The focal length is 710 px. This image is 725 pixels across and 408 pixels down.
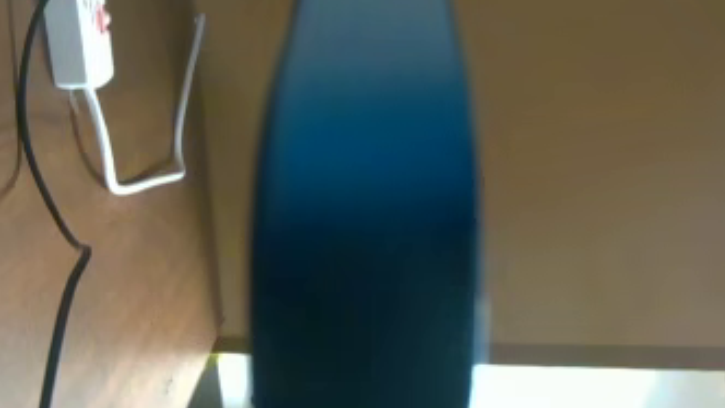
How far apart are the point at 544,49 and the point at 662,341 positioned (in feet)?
1.41

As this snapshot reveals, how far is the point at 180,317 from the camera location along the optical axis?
2.603 feet

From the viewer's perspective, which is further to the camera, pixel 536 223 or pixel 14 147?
pixel 536 223

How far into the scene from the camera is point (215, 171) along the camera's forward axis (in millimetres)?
924

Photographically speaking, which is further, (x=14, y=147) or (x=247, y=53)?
(x=247, y=53)

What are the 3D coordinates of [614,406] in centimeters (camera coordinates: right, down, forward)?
(93.8, 75.5, 261.7)

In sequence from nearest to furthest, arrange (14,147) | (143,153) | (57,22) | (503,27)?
(14,147) < (57,22) < (143,153) < (503,27)

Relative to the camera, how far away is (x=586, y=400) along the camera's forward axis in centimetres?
260.6

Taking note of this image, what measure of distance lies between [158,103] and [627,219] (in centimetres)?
58.7

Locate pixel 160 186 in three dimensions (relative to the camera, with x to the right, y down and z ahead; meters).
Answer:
(-0.206, -0.018, 0.730)

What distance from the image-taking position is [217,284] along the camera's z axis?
96.8 cm

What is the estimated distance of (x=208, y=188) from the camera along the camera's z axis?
923 millimetres

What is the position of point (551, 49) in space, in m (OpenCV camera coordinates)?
(0.225, -0.185, 0.840)

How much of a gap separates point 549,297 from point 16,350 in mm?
680

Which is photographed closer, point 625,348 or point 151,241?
point 151,241

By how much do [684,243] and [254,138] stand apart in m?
0.57

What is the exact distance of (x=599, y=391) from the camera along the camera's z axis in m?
2.60

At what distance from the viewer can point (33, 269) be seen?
0.47 m

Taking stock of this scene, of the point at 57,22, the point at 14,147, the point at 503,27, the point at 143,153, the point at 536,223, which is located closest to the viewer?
the point at 14,147

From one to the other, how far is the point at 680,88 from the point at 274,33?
49.9cm

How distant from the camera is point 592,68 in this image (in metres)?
0.84

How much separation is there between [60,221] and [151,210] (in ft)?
0.66

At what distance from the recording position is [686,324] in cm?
93.9
